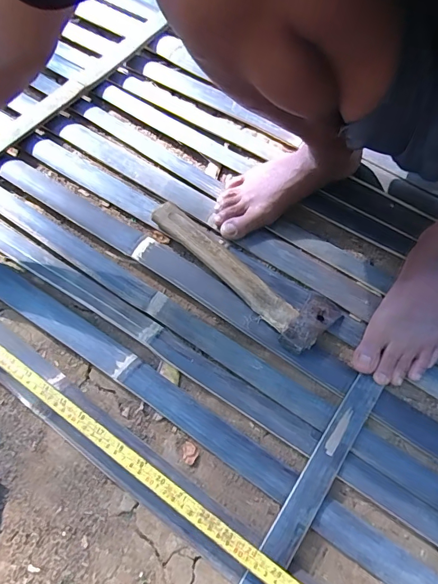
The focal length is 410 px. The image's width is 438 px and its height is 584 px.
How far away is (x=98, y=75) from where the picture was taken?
683 mm

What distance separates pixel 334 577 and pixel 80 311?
0.404m

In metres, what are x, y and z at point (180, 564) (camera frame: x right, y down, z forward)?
(-0.037, 0.264, 0.392)

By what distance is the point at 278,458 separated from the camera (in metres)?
0.436

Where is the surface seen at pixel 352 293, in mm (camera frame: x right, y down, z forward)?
(175, 2, 532)

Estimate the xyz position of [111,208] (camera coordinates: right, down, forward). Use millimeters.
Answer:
(-155, -120, 585)

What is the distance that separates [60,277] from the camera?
517mm

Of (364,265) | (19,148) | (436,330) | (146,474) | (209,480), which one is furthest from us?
(19,148)

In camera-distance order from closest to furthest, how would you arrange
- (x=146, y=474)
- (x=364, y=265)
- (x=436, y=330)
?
(x=146, y=474)
(x=436, y=330)
(x=364, y=265)

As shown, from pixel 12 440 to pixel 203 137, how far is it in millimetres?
498

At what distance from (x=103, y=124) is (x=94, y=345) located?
0.377 m

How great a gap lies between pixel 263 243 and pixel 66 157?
0.326 metres

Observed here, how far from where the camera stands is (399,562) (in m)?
0.389

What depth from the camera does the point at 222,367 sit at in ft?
1.562

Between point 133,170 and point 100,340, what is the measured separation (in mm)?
270

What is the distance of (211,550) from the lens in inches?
15.29

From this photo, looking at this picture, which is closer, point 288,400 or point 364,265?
point 288,400

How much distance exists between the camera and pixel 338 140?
1.525ft

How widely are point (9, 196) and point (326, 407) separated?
0.511m

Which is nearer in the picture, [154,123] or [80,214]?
[80,214]

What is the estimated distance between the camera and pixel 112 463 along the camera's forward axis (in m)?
0.423

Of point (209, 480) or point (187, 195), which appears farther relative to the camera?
point (187, 195)

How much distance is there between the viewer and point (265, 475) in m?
0.423
